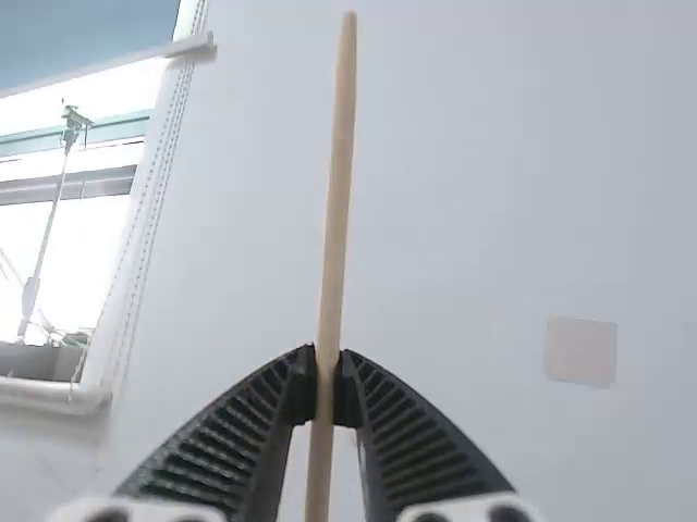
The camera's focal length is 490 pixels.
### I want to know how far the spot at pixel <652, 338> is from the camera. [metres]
0.449 metres

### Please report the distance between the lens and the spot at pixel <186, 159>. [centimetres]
70.3 centimetres

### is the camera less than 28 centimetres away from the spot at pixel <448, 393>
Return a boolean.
False

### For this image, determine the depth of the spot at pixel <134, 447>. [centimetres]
61.7 centimetres

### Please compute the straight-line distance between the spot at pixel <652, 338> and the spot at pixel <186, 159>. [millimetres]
612 millimetres

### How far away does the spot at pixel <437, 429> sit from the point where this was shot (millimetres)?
94 millimetres

